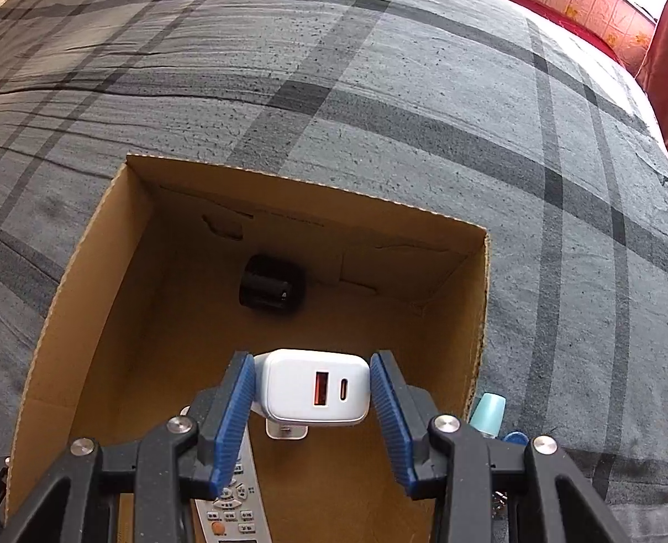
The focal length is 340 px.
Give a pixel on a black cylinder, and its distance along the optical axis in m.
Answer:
(272, 284), 0.228 m

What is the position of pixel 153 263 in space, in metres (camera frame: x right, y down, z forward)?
(-0.131, -0.006, 0.223)

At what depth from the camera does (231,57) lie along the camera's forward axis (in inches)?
14.64

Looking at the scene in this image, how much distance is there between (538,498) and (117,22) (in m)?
0.792

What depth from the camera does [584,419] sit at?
226 mm

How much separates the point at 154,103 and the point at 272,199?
0.981 ft

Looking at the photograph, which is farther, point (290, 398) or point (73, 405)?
point (73, 405)

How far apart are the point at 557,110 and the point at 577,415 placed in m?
0.410

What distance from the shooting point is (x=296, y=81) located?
1.153 ft

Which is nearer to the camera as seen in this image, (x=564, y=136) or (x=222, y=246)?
(x=222, y=246)

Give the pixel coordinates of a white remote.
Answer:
(237, 523)

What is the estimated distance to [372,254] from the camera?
20.8 cm

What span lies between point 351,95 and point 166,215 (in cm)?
24.5

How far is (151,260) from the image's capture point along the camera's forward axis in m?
0.217

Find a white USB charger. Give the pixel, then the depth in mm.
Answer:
[316,389], 105 mm

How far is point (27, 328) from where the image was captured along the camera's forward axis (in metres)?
0.223

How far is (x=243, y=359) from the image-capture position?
105 mm

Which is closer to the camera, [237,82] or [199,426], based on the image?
[199,426]

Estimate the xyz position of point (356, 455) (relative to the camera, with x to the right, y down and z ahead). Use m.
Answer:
(0.017, 0.130, 0.215)

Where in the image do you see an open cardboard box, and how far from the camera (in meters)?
(88, 287), 0.155 meters

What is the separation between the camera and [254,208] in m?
0.191
